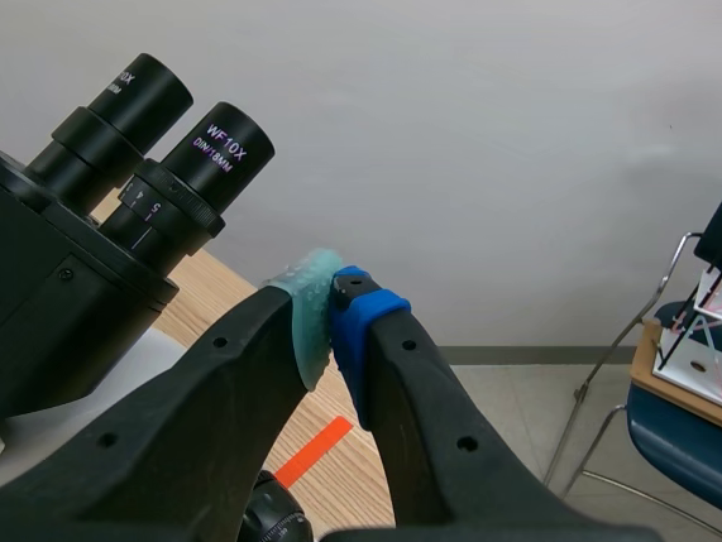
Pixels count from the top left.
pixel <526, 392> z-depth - 1.470 meters.
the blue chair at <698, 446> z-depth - 0.829 meters.
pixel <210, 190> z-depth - 0.188 meters.
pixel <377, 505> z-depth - 0.436 meters.
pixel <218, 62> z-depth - 0.908 meters.
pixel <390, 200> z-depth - 1.132 meters.
